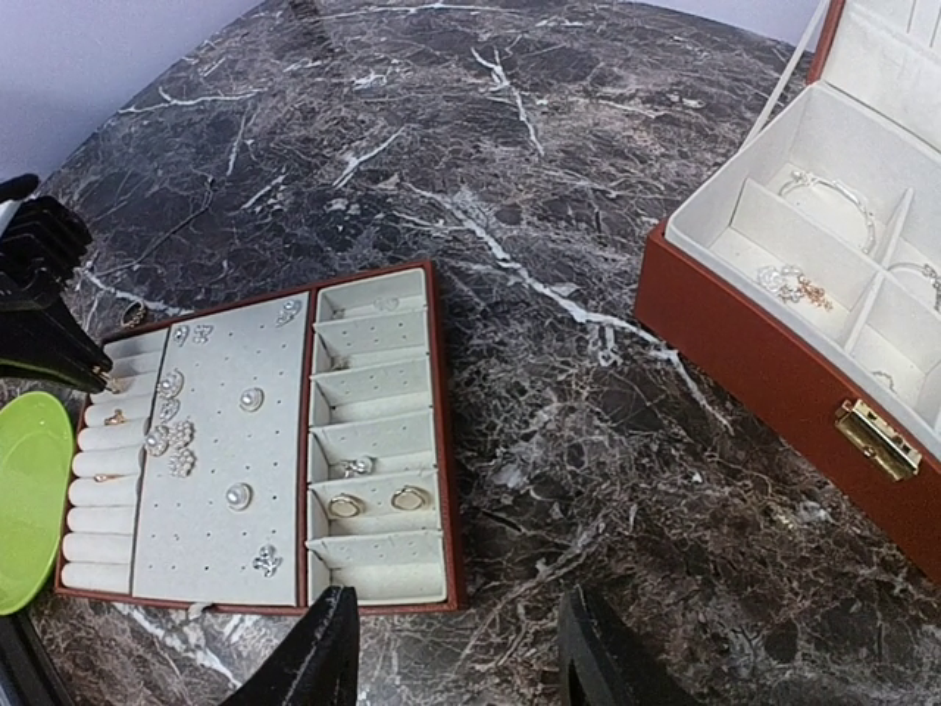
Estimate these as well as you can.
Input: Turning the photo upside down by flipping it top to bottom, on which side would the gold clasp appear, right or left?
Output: right
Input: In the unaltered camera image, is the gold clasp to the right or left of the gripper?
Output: right
